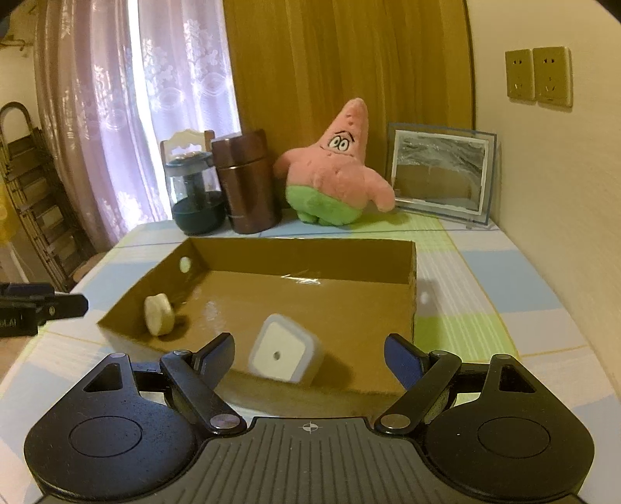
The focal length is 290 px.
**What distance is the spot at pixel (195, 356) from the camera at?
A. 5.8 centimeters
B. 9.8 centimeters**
B

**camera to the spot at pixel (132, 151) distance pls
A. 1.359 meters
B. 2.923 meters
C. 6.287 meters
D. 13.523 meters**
A

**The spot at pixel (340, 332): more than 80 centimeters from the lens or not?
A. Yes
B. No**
B

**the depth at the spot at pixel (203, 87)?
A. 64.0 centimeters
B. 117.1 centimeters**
B

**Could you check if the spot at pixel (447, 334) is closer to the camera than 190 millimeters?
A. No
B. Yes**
A

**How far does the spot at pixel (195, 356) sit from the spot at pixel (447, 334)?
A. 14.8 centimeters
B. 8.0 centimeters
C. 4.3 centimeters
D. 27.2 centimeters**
D

